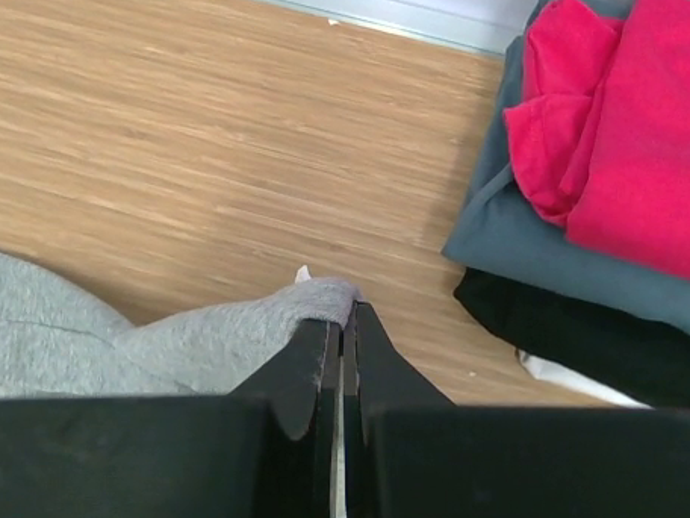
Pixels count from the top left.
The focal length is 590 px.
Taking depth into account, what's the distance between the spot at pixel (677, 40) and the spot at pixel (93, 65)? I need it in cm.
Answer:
37 centimetres
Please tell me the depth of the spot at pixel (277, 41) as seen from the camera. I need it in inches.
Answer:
16 inches
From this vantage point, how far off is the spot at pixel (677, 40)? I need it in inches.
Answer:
12 inches
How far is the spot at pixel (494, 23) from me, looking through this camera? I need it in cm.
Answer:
41 centimetres
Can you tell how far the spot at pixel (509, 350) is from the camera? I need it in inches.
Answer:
14 inches
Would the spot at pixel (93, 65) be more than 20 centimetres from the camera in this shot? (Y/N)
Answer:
Y
